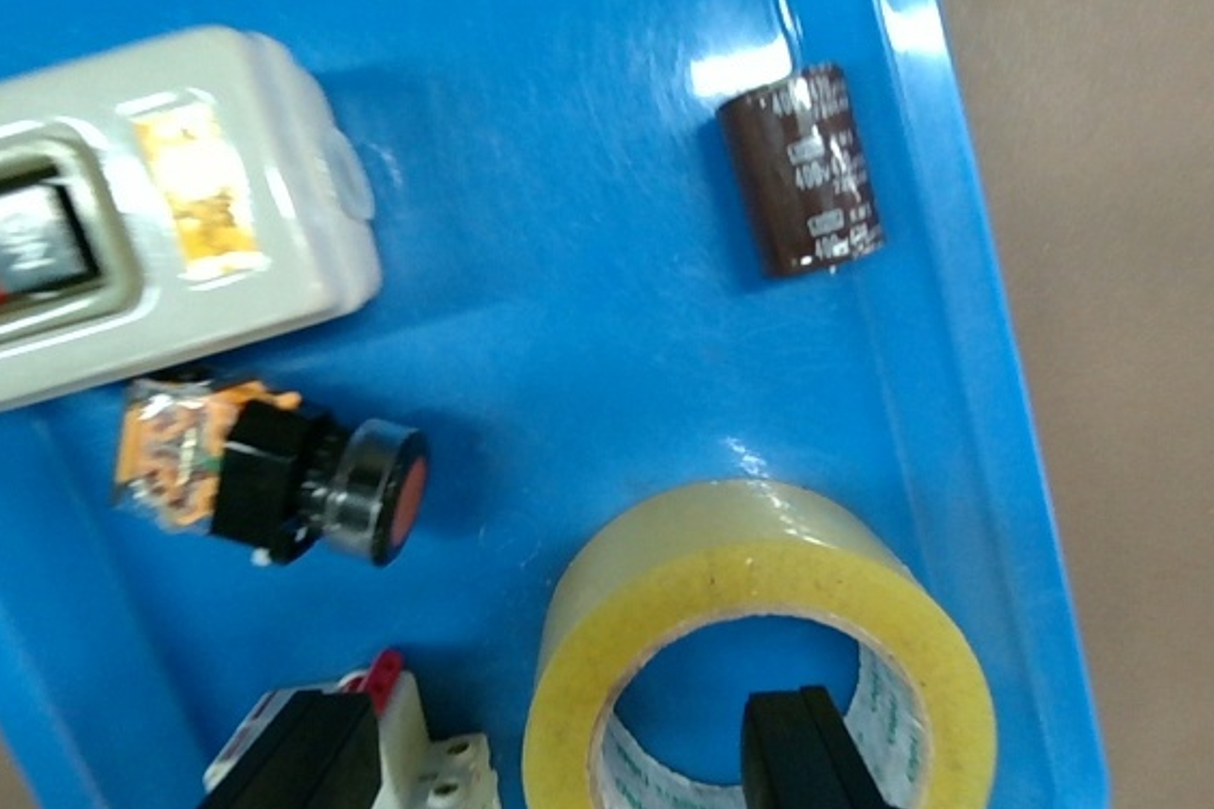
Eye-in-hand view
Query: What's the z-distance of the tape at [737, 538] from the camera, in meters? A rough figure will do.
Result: about 0.19m
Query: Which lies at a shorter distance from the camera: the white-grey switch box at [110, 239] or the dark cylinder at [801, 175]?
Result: the white-grey switch box
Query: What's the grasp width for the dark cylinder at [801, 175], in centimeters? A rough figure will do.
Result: about 3cm
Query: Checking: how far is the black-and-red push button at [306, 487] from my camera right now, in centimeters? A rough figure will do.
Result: about 19cm
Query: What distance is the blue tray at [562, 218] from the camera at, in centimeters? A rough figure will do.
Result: about 21cm
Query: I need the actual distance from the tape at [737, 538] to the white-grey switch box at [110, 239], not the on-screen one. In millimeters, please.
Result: about 141mm
